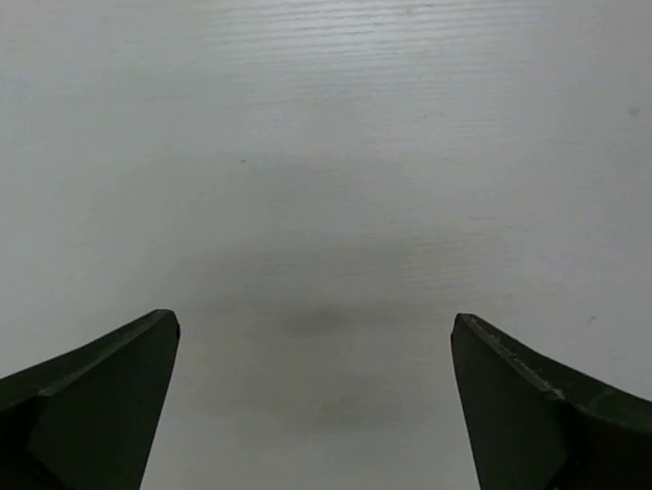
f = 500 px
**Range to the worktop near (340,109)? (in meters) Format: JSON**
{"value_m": 0.269}

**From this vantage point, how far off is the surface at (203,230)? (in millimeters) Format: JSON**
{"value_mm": 285}

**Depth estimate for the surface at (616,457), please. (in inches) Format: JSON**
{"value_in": 2.4}

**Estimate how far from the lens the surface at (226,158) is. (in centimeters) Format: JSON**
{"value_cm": 27.6}

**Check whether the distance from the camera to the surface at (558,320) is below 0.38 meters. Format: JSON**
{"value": true}

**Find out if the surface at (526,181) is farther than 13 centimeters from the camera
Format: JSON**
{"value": true}

